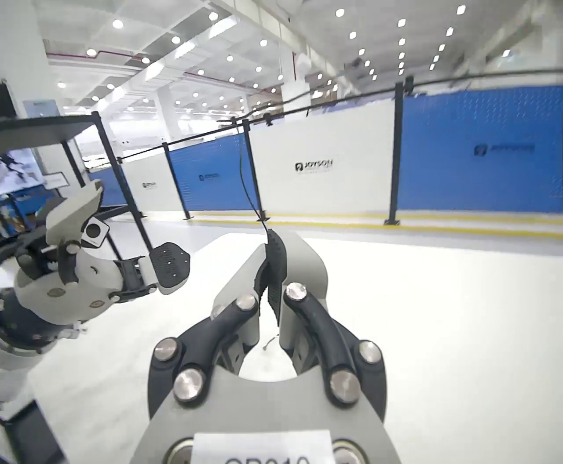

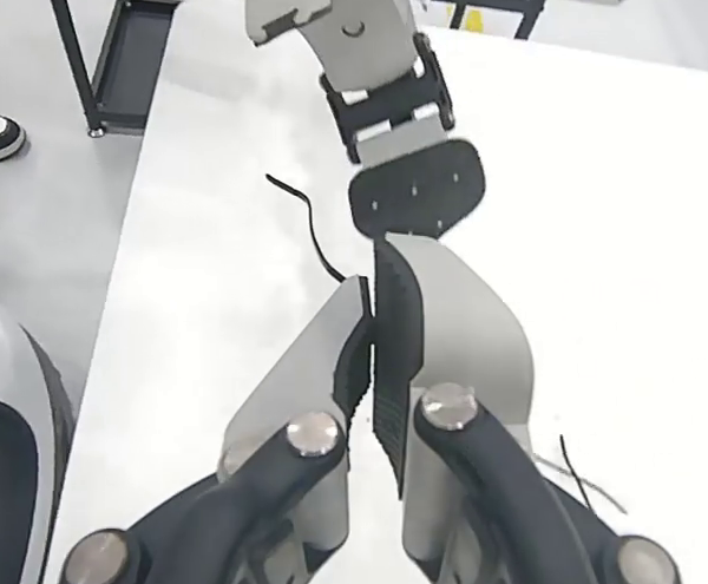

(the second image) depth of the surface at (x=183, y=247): 0.36 m
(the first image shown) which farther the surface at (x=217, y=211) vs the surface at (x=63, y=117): the surface at (x=217, y=211)
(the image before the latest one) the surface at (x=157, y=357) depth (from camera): 0.07 m
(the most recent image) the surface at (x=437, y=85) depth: 0.23 m
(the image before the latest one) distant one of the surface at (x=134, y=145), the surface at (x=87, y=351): the surface at (x=134, y=145)
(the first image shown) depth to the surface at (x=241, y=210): 2.75 m
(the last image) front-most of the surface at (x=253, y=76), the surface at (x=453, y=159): the surface at (x=453, y=159)
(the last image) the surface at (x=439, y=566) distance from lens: 0.09 m
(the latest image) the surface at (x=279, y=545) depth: 0.08 m
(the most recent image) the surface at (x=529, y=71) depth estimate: 0.49 m
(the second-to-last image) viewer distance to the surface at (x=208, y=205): 2.92 m
